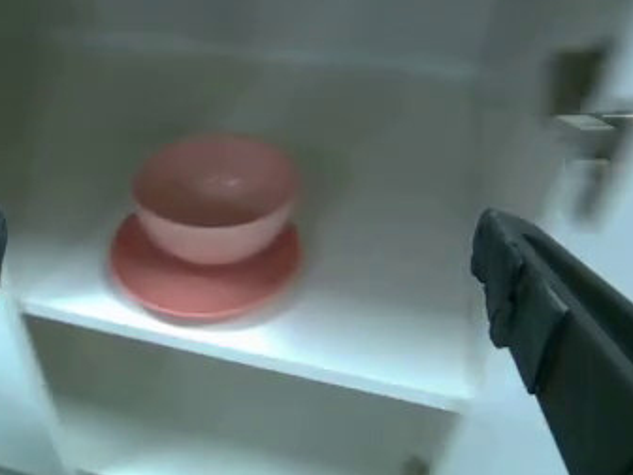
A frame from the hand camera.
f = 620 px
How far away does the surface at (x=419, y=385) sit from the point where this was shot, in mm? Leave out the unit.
449

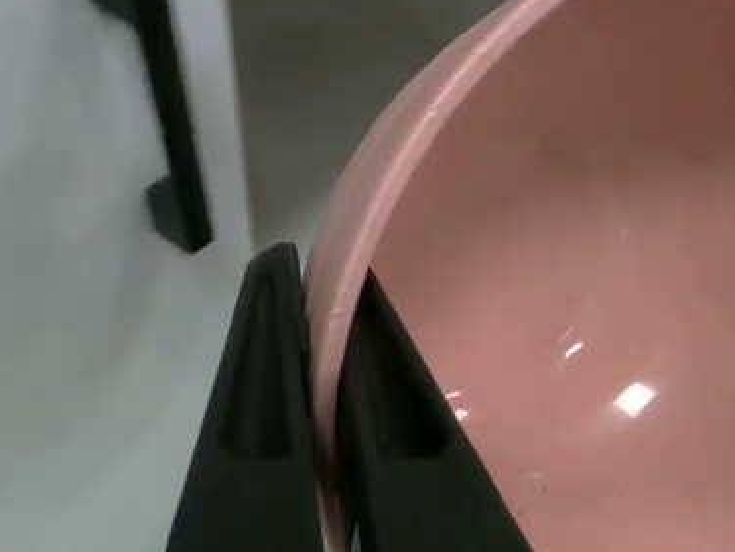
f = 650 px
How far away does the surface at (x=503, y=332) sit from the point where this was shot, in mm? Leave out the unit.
176

